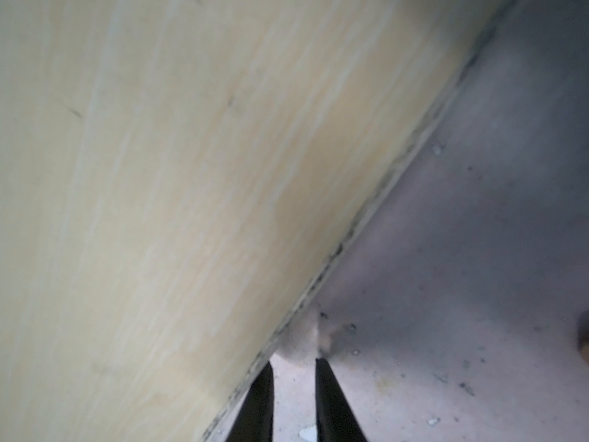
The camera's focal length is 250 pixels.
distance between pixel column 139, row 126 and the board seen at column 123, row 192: 1.8cm
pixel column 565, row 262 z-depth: 7.8cm
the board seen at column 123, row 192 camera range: 6.9cm
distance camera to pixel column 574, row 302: 8.0cm
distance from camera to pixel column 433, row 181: 7.6cm
